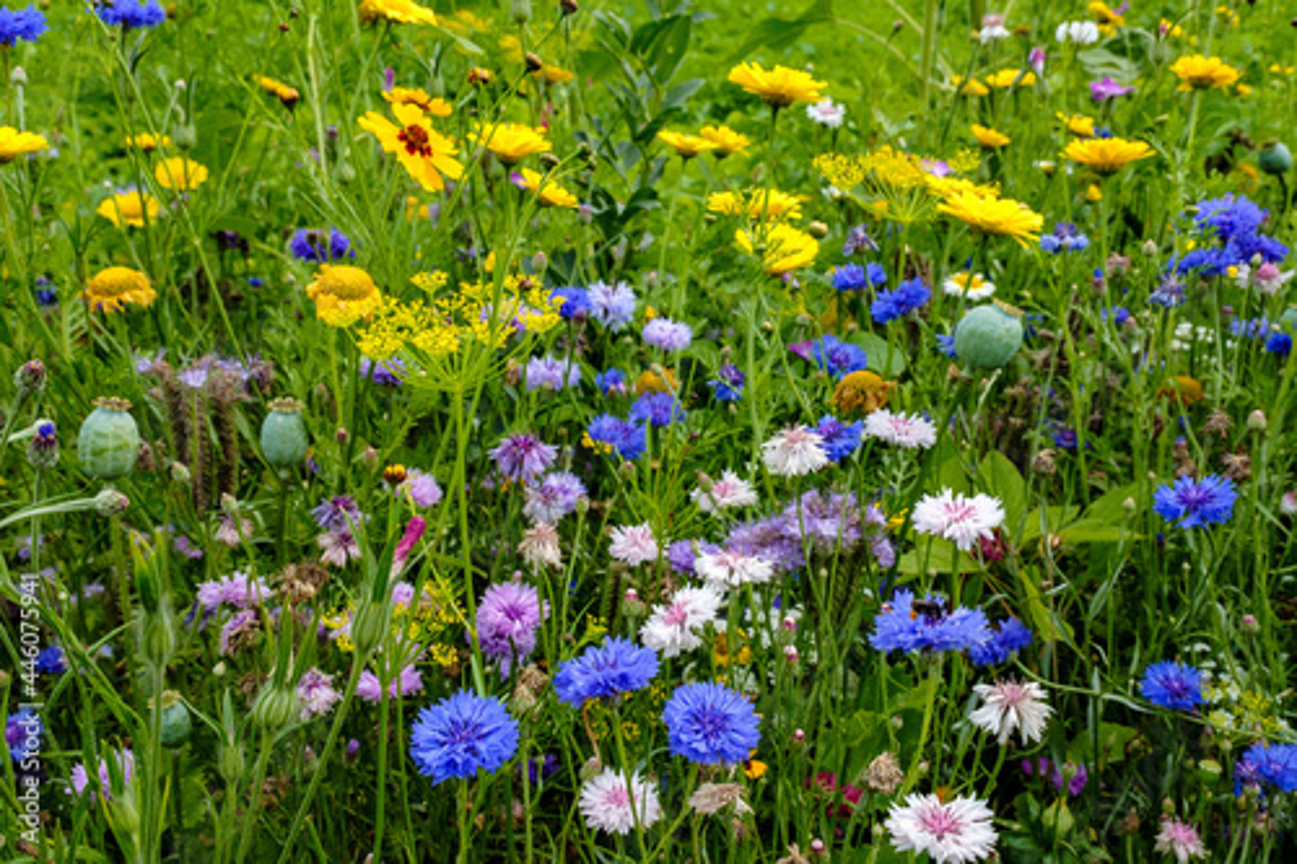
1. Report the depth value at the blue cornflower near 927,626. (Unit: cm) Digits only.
73.5
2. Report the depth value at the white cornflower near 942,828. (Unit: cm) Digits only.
68.3
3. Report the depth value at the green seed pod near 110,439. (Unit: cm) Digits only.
71.2
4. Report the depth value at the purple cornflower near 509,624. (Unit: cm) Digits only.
78.5
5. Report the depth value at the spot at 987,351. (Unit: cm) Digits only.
79.5
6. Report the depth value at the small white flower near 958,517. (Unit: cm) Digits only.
75.8
